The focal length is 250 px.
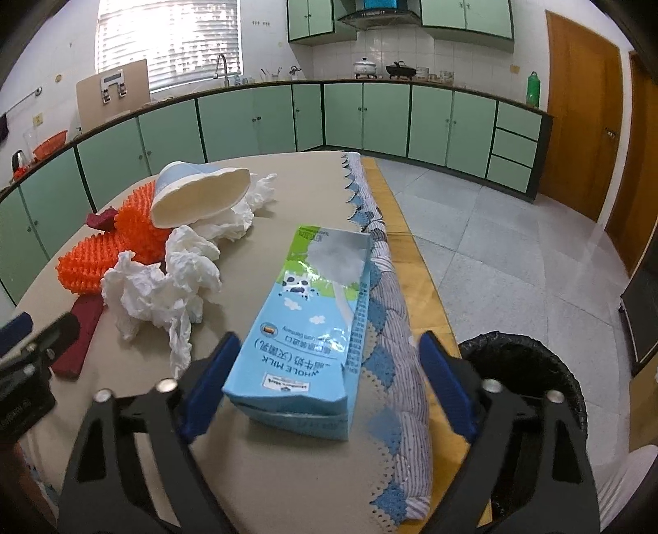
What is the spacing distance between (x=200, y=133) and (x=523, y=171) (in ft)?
7.82

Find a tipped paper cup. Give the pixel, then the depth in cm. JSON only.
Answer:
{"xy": [202, 197], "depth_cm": 16.7}

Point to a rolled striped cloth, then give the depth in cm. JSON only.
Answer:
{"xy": [395, 321], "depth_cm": 14.2}

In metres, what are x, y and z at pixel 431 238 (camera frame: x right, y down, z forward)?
(0.471, -0.143, 1.120)

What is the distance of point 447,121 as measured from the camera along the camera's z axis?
1.60m

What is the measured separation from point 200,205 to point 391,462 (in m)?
0.20

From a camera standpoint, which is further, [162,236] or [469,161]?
[469,161]

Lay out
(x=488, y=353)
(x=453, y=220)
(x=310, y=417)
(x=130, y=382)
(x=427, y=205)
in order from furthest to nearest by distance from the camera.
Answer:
(x=427, y=205) > (x=453, y=220) > (x=488, y=353) > (x=130, y=382) > (x=310, y=417)

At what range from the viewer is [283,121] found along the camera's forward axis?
1893mm

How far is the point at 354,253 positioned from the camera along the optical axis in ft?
0.49

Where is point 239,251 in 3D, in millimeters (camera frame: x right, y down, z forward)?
(-77, -15, 203)

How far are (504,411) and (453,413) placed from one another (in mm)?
21

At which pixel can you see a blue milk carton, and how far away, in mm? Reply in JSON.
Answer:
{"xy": [313, 321], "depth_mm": 120}

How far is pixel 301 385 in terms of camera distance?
0.278 feet

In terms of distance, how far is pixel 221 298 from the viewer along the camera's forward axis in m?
0.16

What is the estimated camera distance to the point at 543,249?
3.389ft

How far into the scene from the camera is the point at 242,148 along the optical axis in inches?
67.26

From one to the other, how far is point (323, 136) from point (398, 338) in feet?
8.73

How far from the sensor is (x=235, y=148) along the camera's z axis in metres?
1.65

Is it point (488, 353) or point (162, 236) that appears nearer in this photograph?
point (162, 236)

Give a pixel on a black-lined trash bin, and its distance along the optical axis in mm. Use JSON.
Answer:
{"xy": [527, 370], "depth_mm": 330}
